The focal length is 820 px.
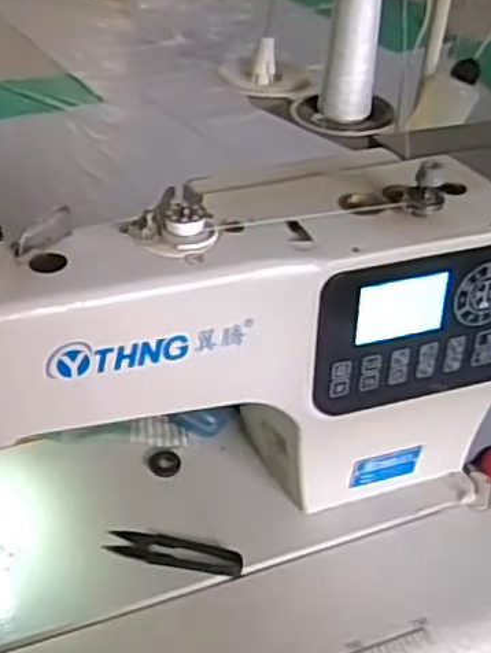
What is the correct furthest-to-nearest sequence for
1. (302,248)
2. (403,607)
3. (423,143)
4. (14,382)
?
1. (423,143)
2. (403,607)
3. (302,248)
4. (14,382)

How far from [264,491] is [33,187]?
1995 mm

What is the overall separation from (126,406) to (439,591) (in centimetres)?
26.4

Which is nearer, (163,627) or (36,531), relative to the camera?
(163,627)

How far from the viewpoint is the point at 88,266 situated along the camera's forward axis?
45.9cm

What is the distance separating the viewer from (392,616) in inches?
22.07

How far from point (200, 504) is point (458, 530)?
0.632 feet

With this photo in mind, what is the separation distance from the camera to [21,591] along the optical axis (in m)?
0.54

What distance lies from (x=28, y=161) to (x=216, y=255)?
2.29 meters

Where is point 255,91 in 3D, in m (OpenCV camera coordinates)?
(0.010, -0.294, 1.043)

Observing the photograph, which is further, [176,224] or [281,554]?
[281,554]

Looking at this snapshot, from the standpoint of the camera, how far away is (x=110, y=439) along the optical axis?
65.9cm

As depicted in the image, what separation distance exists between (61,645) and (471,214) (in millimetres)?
380

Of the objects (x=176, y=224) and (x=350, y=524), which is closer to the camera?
(x=176, y=224)

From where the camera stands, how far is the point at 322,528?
615 mm

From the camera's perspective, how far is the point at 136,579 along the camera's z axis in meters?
0.56

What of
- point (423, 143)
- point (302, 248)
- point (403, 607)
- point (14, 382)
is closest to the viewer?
point (14, 382)

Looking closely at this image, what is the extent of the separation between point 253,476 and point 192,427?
0.07 meters

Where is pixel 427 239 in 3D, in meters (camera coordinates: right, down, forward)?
(0.110, -0.053, 0.519)

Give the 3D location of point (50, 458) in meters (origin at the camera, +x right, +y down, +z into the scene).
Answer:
(-0.156, 0.105, 0.636)

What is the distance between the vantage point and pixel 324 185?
22.02 inches

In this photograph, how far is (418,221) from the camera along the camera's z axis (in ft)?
1.74

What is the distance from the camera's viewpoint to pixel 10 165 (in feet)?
8.46
